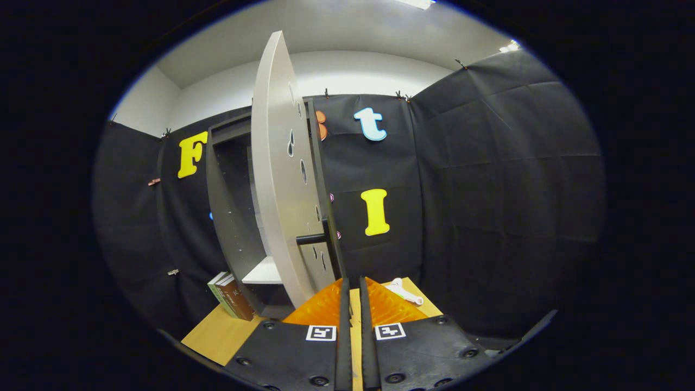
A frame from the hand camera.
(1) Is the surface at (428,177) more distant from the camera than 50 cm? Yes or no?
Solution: yes
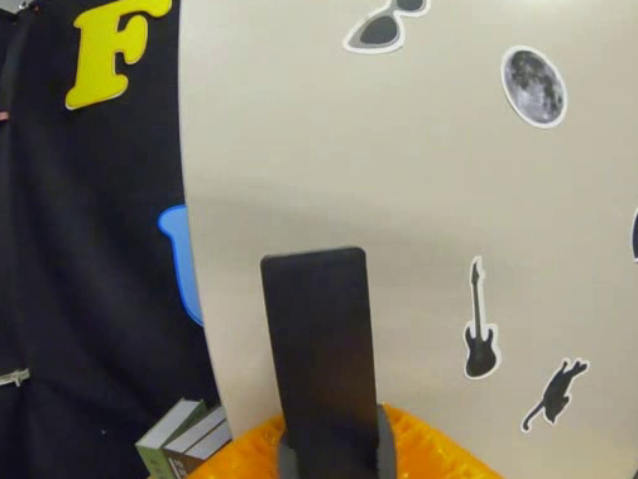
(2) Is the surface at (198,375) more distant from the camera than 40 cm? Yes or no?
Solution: yes
